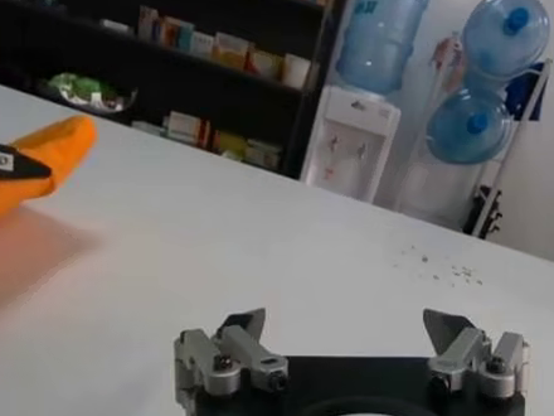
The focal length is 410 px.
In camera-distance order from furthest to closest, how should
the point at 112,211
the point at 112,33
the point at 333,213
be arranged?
the point at 112,33 > the point at 333,213 > the point at 112,211

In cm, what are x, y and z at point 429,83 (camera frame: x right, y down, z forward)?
(66.7, -53.9, 174.0)

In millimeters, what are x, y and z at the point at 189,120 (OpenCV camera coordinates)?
(-391, -397, 1954)

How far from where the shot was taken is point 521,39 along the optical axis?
1232mm

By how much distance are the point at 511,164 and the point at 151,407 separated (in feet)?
6.345

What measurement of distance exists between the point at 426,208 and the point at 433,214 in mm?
47

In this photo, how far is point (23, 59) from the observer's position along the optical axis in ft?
7.130

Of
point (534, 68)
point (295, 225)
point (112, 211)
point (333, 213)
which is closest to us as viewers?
point (112, 211)

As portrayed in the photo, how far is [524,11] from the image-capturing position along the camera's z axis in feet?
3.797

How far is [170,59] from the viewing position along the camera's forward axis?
198.1 centimetres

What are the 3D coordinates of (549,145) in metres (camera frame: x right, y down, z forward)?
(1.207, -0.278, 1.698)

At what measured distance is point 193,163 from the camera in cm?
62.5

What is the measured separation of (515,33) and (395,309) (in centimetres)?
123.7

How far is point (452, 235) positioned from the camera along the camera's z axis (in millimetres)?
604

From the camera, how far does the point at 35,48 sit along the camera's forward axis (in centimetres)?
214.7

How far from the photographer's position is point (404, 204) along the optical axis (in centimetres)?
194.6

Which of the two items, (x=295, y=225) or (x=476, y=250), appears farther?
(x=476, y=250)

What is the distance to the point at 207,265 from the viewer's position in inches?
14.76

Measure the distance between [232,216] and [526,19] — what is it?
119.3 cm

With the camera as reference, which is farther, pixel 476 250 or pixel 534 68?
pixel 534 68

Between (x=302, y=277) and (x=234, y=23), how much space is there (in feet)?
5.641

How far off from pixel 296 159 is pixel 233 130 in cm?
34.0

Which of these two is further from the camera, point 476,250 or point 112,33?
point 112,33
